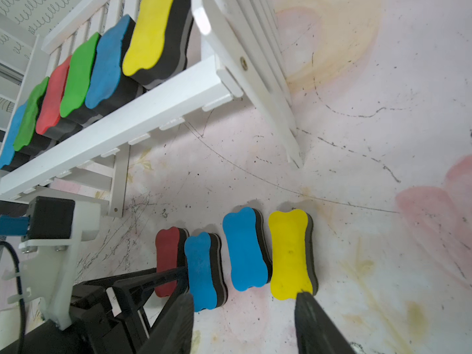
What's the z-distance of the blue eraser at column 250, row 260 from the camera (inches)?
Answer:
8.2
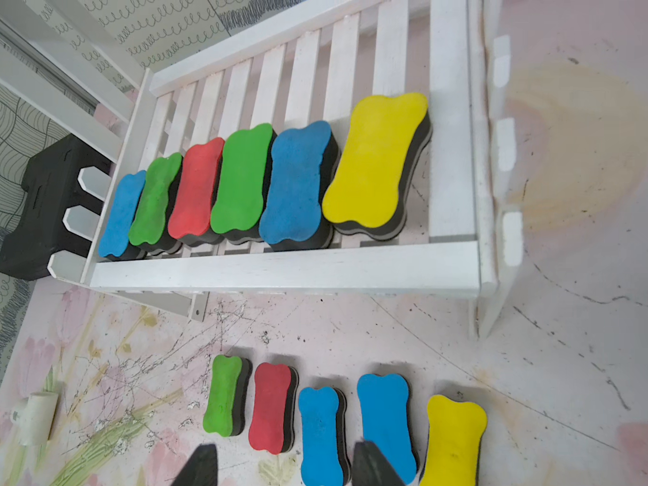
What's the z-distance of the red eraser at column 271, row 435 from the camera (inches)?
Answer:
11.1
